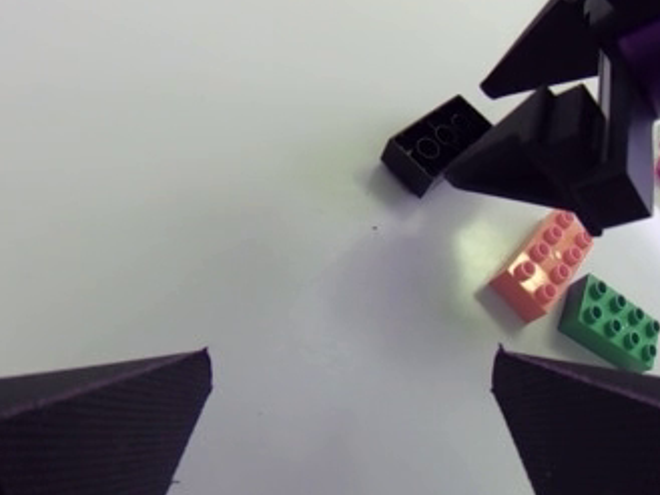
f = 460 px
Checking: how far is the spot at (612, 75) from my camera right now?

approximately 0.130 metres

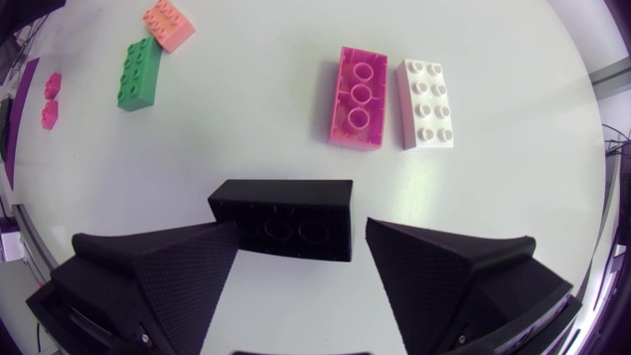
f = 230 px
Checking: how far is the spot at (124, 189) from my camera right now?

approximately 0.146 metres

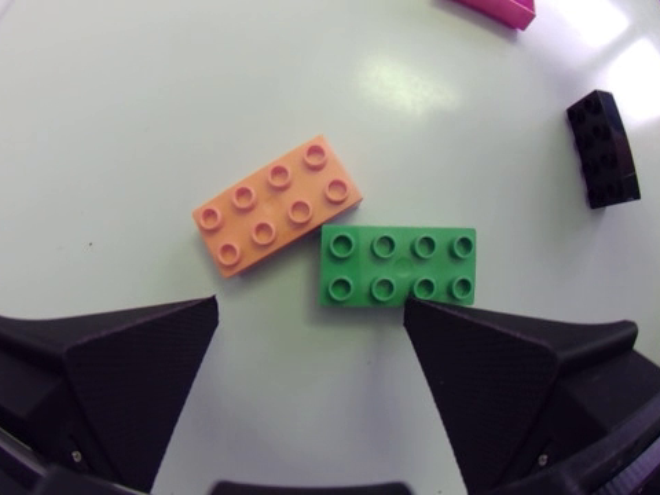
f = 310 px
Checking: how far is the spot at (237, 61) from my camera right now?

approximately 0.139 metres

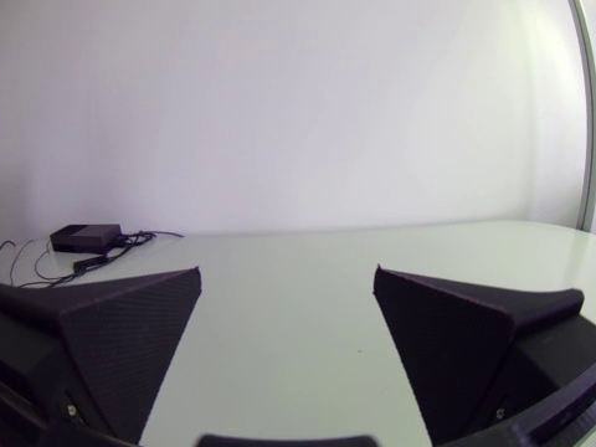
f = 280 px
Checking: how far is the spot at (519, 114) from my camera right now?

approximately 0.730 metres

